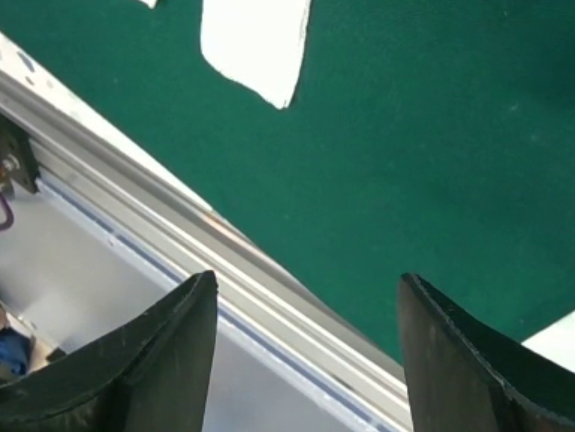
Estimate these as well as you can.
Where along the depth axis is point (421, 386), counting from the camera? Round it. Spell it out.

eleven centimetres

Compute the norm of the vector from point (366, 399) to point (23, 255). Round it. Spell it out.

forty-eight centimetres

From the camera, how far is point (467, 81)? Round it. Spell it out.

eighteen centimetres

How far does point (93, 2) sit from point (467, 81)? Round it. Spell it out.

nineteen centimetres

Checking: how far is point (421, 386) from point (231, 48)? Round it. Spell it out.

seventeen centimetres

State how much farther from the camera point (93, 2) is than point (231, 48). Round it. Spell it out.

four centimetres

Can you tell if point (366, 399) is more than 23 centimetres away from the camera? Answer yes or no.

yes

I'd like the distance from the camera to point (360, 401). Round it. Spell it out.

thirty-eight centimetres

